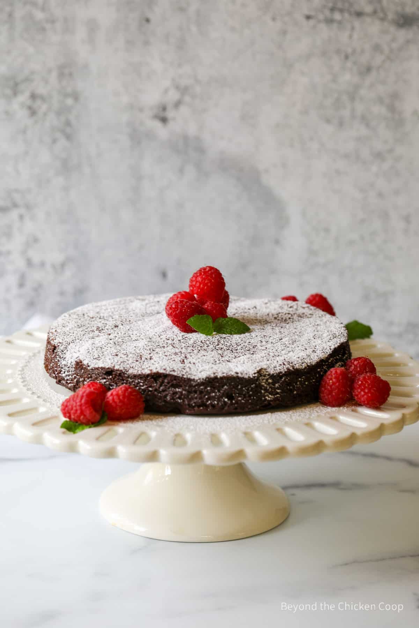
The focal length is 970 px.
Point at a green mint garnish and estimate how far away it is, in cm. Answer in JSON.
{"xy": [217, 325], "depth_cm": 70.0}
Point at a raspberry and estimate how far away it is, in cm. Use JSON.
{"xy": [83, 406], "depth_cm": 59.9}
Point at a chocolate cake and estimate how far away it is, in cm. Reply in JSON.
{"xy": [198, 357], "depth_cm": 66.0}
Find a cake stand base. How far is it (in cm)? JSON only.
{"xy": [194, 503], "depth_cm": 68.8}
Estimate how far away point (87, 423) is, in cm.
60.0
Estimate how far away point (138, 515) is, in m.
0.686
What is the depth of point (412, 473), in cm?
77.2
